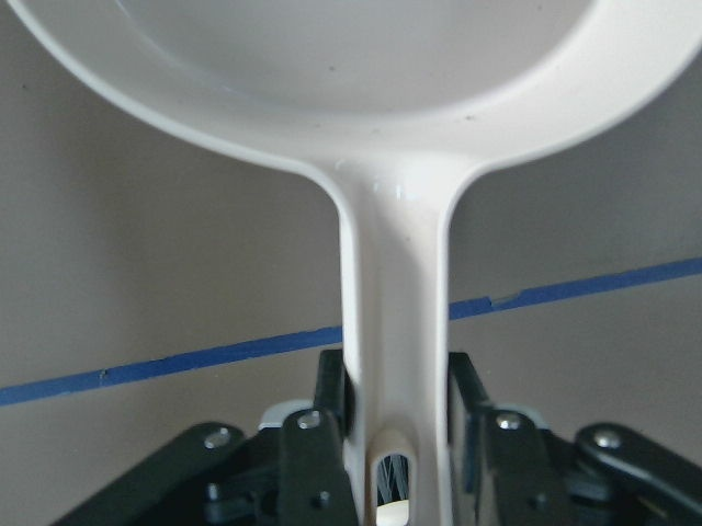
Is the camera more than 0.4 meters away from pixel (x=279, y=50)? no
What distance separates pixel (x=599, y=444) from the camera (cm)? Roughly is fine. Its depth is about 10 centimeters.
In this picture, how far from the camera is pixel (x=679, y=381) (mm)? Pixel (x=679, y=381) sits about 292 millimeters away.
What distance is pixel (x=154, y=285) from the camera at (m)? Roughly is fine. 0.23 meters or so.
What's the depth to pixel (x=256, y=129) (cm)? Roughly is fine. I'd estimate 16 centimeters.
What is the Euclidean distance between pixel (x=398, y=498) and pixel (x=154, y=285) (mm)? Somewhere around 141 millimeters.
